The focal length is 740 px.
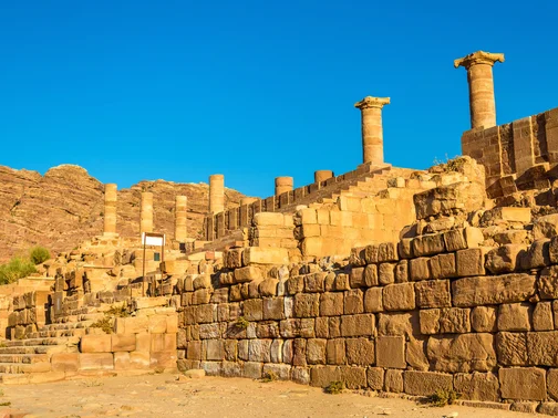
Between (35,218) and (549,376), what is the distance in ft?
194

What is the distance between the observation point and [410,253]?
9.57 m

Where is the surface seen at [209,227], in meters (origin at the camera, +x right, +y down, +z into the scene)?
(-3.69, 0.97, 39.33)

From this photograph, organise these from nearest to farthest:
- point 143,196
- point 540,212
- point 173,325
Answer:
point 540,212, point 173,325, point 143,196

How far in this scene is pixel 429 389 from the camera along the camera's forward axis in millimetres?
9091

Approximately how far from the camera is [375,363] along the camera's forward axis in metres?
10.0

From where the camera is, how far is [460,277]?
8905 millimetres

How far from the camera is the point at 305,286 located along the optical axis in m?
11.7

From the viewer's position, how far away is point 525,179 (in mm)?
16251

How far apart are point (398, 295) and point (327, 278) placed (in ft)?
5.66

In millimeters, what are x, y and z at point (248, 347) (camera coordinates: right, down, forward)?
(-542, 2474, 13147)

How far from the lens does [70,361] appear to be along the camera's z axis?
14.6m

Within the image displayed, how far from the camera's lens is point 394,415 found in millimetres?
8144

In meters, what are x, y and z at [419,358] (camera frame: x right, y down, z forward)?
(1.78, 1.91, 9.40)

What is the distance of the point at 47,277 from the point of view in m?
33.4

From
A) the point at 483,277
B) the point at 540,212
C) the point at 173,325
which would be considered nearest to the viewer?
the point at 483,277

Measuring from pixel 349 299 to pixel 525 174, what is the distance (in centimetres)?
740

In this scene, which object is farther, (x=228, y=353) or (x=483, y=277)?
(x=228, y=353)

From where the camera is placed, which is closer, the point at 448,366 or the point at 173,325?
the point at 448,366

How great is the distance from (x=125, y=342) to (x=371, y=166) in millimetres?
11814

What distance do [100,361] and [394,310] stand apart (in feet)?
24.4

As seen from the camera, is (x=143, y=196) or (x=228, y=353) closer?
(x=228, y=353)

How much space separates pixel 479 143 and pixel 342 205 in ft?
14.5
